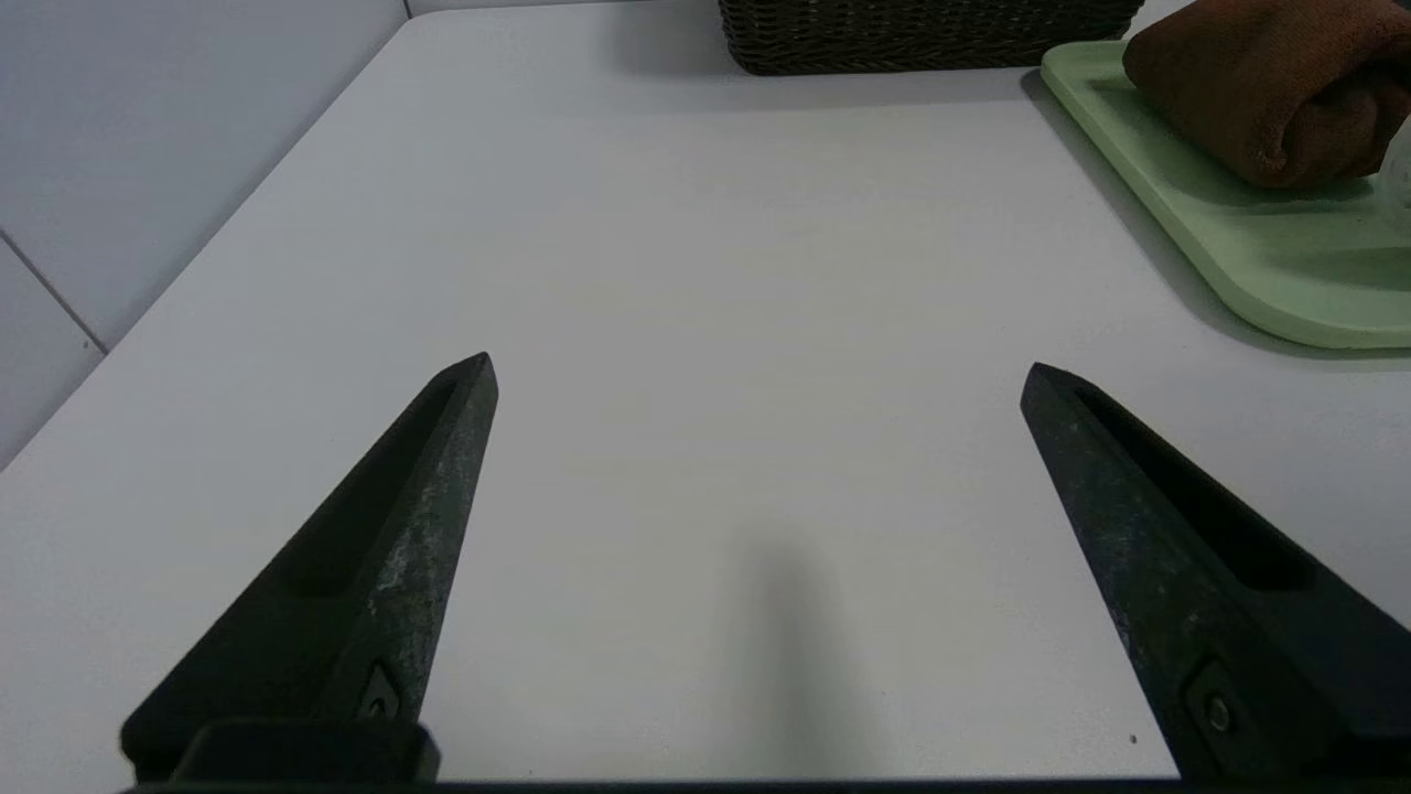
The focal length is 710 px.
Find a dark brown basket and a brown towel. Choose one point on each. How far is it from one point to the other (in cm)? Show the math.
Dark brown basket: at (796, 36), depth ≈ 41.1 cm
Brown towel: at (1271, 75), depth ≈ 28.8 cm
Difference in the image plane ≈ 19.3 cm
Depth difference = 41.1 - 28.8 = 12.3 cm
Distance = sqrt(difference in the image plane^2 + depth difference^2) = sqrt(19.3^2 + 12.3^2) = 22.9 cm
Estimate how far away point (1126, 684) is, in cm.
17.4
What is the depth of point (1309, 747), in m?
0.06
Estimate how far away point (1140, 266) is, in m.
0.29
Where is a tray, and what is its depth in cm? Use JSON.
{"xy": [1295, 251], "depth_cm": 28.4}
